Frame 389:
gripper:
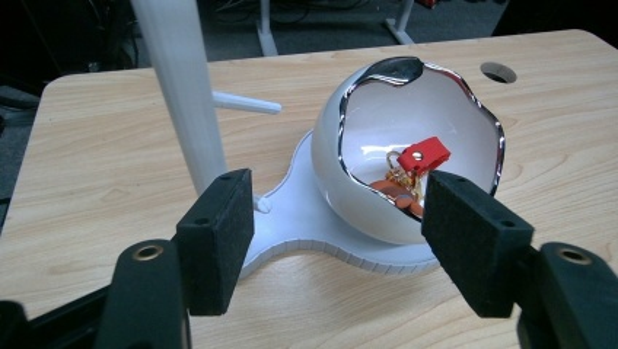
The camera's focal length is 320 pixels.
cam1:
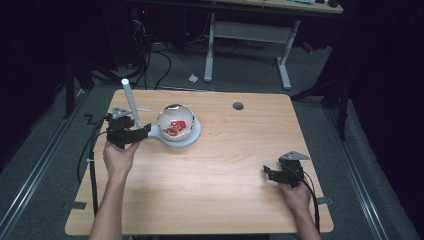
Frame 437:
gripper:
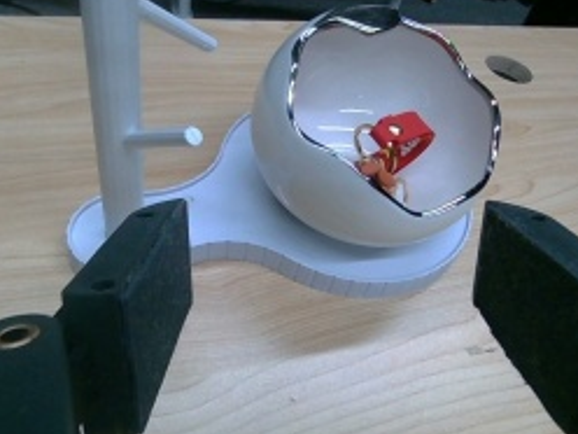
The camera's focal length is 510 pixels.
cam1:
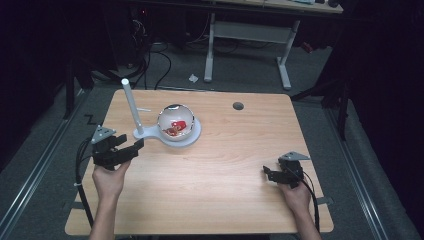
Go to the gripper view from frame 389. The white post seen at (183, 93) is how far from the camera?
Its depth is about 12.6 cm.
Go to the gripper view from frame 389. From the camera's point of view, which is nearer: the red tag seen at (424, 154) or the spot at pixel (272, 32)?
The red tag seen at (424, 154) is nearer.
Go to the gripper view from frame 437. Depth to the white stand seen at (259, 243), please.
27.8 cm.
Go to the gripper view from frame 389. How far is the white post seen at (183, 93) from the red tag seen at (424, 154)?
My estimate is 15.9 cm.
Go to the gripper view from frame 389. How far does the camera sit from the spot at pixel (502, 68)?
The spot at pixel (502, 68) sits about 44.1 cm away.
